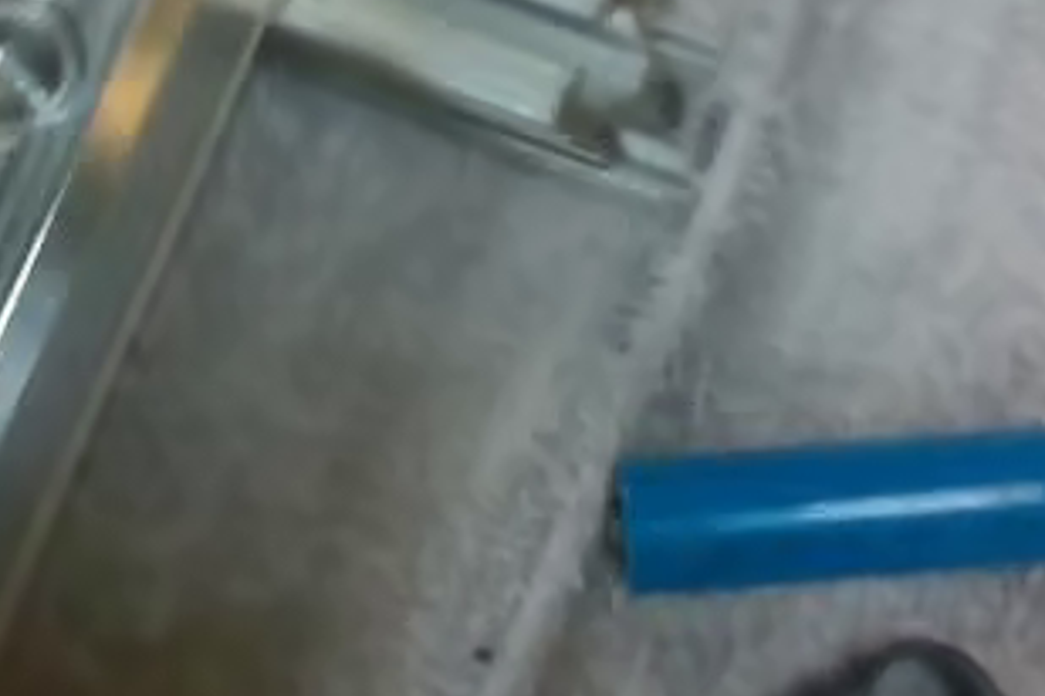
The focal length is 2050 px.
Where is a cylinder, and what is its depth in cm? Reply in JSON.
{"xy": [901, 505], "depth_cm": 25.2}
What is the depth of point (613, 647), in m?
0.26
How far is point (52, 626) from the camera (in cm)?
26.8
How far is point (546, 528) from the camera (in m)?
0.27
